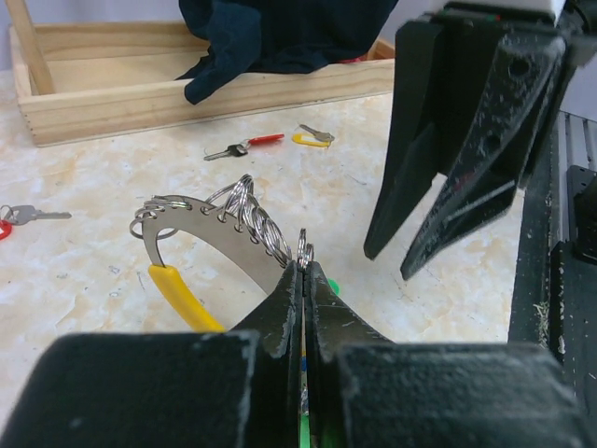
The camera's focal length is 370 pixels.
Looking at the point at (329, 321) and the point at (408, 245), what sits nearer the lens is the point at (329, 321).
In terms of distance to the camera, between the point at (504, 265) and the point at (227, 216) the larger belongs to the point at (504, 265).
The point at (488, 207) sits 206 millimetres from the camera.
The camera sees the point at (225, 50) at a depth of 406 millimetres.
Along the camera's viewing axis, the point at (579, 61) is 151 millimetres out.
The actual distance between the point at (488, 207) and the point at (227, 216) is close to 147 millimetres.
